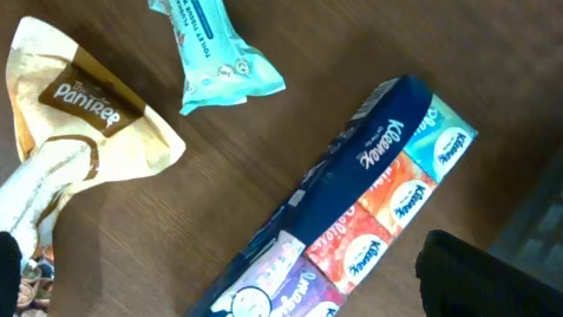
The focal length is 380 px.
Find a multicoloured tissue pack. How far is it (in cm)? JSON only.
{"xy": [313, 252], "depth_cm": 26.6}
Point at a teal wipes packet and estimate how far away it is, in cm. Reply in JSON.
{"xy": [229, 73], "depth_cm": 28.4}
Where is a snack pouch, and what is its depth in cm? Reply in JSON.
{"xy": [96, 140], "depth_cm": 27.1}
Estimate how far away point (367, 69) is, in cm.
35.1
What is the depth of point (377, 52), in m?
0.354
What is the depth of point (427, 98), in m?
0.295
